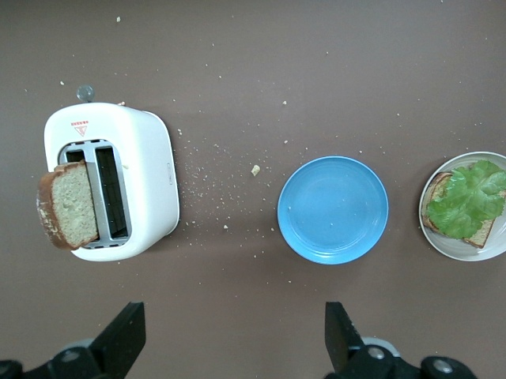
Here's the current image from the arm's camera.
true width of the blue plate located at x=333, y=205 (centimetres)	19.7
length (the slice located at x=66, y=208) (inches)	4.1
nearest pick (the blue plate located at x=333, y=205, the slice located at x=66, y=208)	slice
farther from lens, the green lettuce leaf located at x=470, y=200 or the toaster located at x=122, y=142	green lettuce leaf
